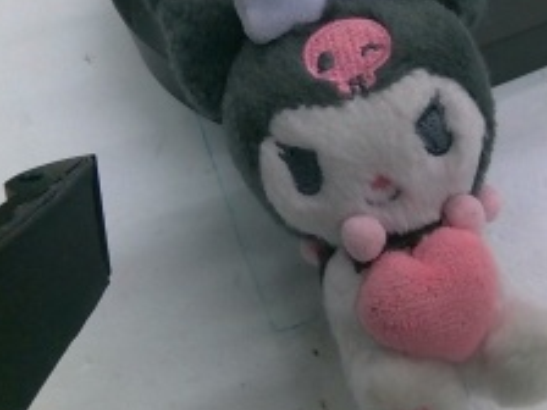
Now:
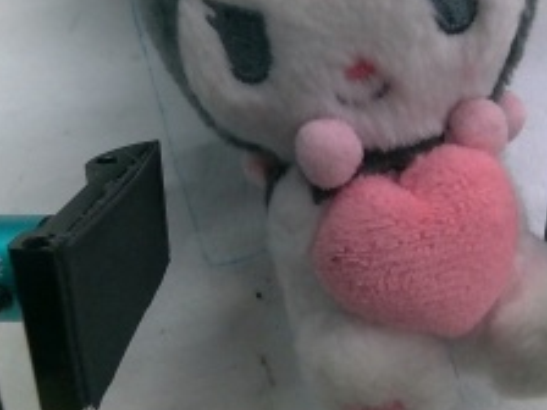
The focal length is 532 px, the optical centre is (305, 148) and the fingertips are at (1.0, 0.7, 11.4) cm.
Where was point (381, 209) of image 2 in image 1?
[401, 273]
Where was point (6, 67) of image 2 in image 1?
[111, 185]
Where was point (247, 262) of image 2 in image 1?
[305, 326]
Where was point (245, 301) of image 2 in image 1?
[305, 357]
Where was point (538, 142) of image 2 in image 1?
[526, 217]
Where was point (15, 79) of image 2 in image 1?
[118, 194]
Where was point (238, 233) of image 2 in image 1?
[296, 304]
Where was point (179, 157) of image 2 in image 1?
[247, 247]
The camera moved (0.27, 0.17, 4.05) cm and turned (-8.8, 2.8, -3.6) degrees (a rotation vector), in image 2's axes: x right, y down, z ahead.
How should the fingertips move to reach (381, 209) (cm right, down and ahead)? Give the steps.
Same point in image 1: (401, 273)
Lens distortion: small, but the point shifts too little to triangulate reliably
Depth by eye: about 6.3 cm
Right of the camera = (x - centre x) * depth / focal length = (381 - 305) * 6.3 / 532 = 0.9 cm
Down from the camera = (y - centre y) * depth / focal length = (209 - 148) * 6.3 / 532 = 0.7 cm
From the fingertips = (right, down, depth) - fingertips = (0.9, 0.7, 6.3) - (1.0, 0.7, 11.4) = (-0.1, 0.0, -5.1) cm
Between the fingers? maybe
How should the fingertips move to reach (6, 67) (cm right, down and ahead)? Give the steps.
Same point in image 1: (111, 185)
Lens distortion: small
Without the rotation = (111, 185) rotated by (8.8, -2.8, 3.6) degrees = (81, 90)
Shift in x = 81 - 6 = 75 px
Pixels from centre = 81 - 305 = -224 px
Depth = (focal length * move right - pixels from centre * move ahead) / shift = (532 * 0.27 - (-224) * 4.05) / 75 = (143.64 - (-907.2)) / 75 = 1050.84 / 75 = 14.0 cm
Right of the camera = (x - centre x) * depth / focal length = (6 - 305) * 14.0 / 532 = -7.9 cm
Down from the camera = (y - centre y) * depth / focal length = (67 - 148) * 14.0 / 532 = -2.1 cm
From the fingertips = (right, down, depth) - fingertips = (-7.9, -2.1, 14.0) - (1.0, 0.7, 11.4) = (-8.9, -2.8, 2.6) cm
Between the fingers? no
